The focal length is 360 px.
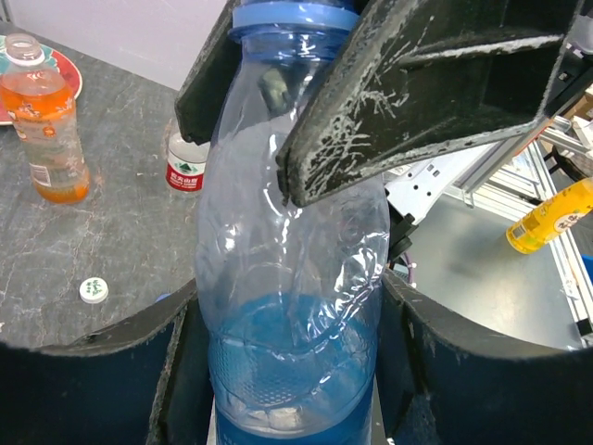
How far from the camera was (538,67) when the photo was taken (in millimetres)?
96

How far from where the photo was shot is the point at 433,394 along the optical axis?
0.239 ft

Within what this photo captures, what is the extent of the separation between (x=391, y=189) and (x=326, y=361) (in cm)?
40.6

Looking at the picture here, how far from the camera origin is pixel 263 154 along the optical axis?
0.084 meters

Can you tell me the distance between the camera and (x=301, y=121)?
0.232 ft

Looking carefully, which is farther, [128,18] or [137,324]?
[128,18]

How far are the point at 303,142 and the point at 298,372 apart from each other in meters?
0.055

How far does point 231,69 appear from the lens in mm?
102

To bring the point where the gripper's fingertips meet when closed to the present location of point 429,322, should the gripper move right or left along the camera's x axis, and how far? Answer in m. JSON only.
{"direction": "right", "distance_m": 0.032}

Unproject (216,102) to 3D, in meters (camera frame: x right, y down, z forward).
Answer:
(-0.025, -0.035, 0.104)

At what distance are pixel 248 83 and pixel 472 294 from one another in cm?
65.6

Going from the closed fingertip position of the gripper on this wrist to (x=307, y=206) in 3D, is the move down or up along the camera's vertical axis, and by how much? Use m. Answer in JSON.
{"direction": "up", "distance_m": 0.023}

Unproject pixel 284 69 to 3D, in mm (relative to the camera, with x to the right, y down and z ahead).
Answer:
(-4, -35, 83)

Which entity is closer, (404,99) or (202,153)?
(404,99)

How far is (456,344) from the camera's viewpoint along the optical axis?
69 millimetres

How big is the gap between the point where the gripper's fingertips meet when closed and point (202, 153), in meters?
0.396

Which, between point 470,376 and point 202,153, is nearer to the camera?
point 470,376

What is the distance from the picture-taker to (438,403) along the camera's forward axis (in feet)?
0.228

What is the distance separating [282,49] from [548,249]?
901mm

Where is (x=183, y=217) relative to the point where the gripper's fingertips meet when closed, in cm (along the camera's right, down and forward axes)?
(-17.6, -2.8, 39.6)

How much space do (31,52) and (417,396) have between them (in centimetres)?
44.0

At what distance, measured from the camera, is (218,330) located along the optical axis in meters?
0.092

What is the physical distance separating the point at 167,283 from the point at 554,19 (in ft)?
1.557

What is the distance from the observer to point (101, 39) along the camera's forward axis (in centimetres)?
70.7

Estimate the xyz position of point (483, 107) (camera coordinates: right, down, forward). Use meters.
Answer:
(0.052, -0.034, 0.104)

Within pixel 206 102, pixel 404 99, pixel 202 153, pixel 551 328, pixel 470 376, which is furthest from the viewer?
pixel 551 328

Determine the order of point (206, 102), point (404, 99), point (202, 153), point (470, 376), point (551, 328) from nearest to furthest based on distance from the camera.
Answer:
point (470, 376), point (404, 99), point (206, 102), point (202, 153), point (551, 328)
